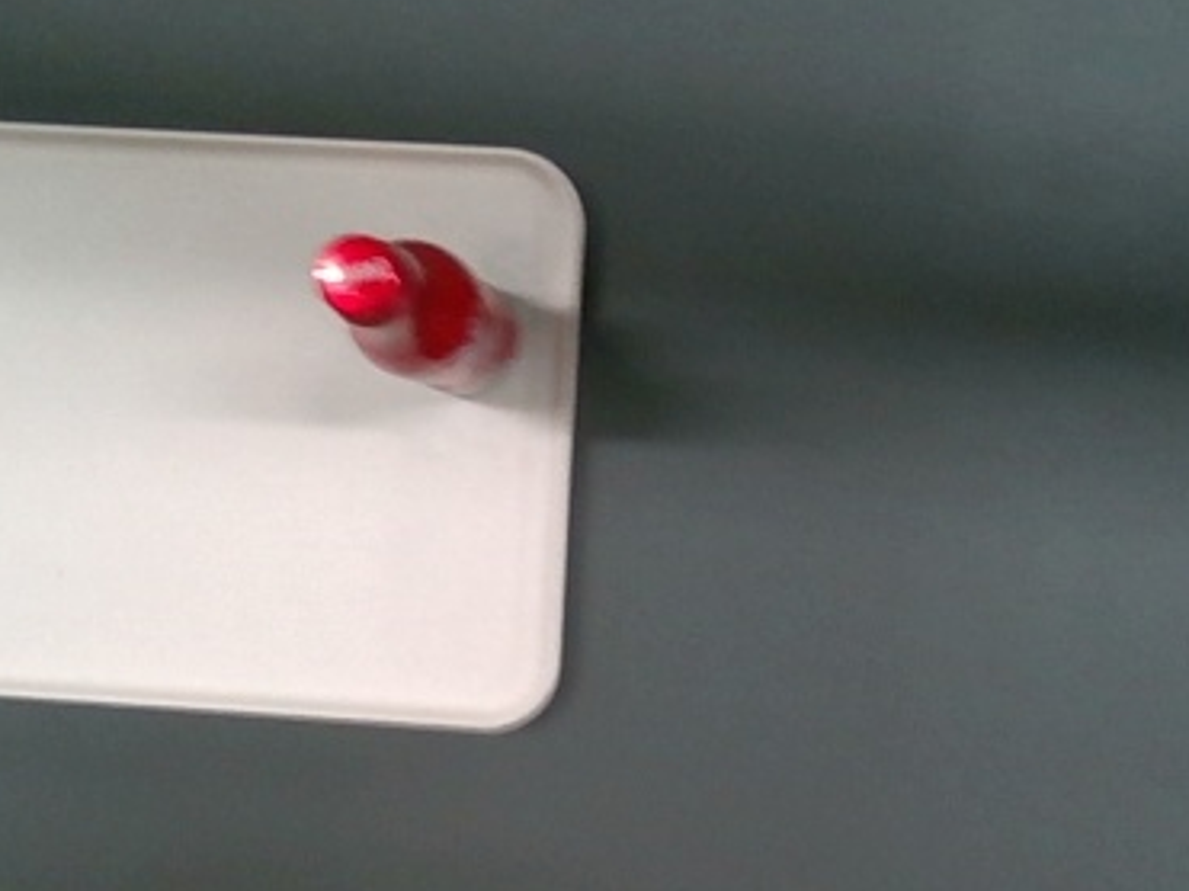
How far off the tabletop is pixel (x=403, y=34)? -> 0.0 centimeters
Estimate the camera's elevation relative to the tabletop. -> 58.0 centimeters
